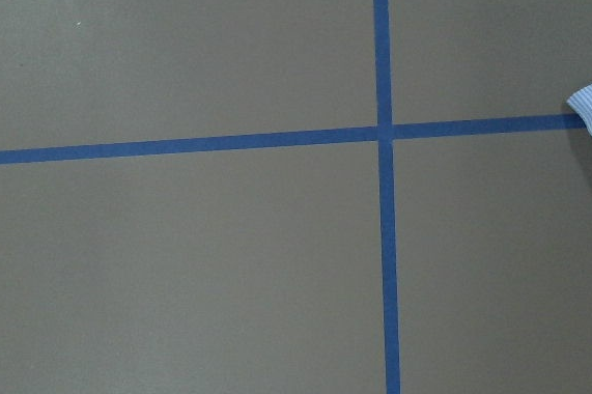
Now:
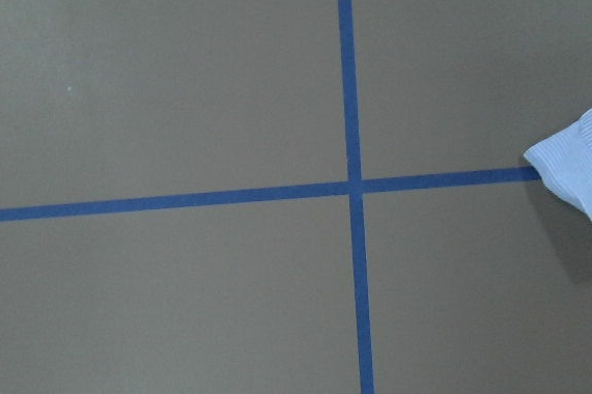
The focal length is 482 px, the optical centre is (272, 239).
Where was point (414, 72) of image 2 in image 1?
[453, 8]
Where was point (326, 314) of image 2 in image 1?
[348, 267]
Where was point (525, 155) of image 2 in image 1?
[568, 101]
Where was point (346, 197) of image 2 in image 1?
[375, 143]
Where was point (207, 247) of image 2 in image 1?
[225, 194]
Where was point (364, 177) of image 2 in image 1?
[395, 122]
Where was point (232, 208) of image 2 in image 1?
[252, 153]
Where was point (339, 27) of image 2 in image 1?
out of view
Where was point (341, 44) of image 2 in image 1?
out of view
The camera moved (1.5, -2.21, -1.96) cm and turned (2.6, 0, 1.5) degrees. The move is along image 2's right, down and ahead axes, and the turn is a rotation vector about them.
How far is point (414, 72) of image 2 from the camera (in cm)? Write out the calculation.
Match in image 1: (453, 8)
Lens distortion: small
Without the rotation = (453, 8) rotated by (-2.6, 0, -1.5) degrees = (444, 30)
Parallax in y = 30 - 72 = -42 px
Pixels from centre = 30 - 239 = -209 px
Depth = (focal length × move down - pixels from centre × move ahead) / parallax = (482 × (-2.21) - (-209) × (-1.96)) / (-42) = (-1065.22 - 409.64) / (-42) = -1474.86 / (-42) = 35.1 cm
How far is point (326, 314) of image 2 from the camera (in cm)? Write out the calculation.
Match in image 1: (348, 267)
Lens distortion: small
Without the rotation = (348, 267) rotated by (-2.6, 0, -1.5) degrees = (349, 287)
Parallax in y = 287 - 314 = -27 px
Pixels from centre = 287 - 239 = 48 px
Depth = (focal length × move down - pixels from centre × move ahead) / parallax = (482 × (-2.21) - 48 × (-1.96)) / (-27) = (-1065.22 - (-94.08)) / (-27) = -971.14 / (-27) = 36.0 cm
